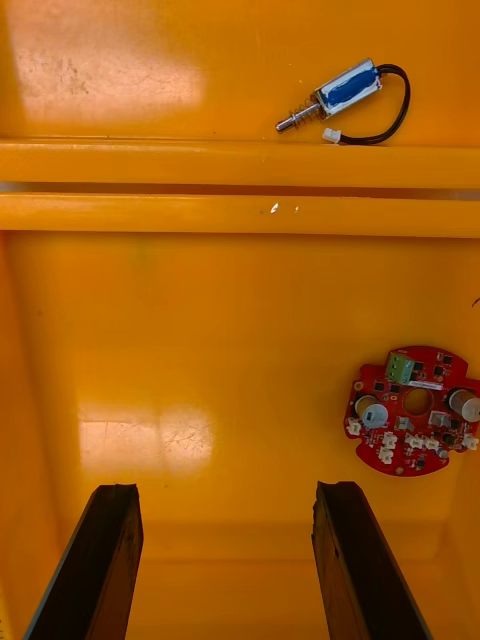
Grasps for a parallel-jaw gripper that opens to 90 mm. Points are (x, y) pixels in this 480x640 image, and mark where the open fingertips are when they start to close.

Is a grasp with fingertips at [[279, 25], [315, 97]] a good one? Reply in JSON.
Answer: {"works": false, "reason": "finger_hits_object"}

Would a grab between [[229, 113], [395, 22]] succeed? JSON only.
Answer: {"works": false, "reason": "slips"}

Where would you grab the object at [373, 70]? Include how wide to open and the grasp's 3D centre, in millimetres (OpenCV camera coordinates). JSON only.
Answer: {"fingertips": [[309, 66], [337, 137]], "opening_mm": 37, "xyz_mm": [48, -106, 199]}

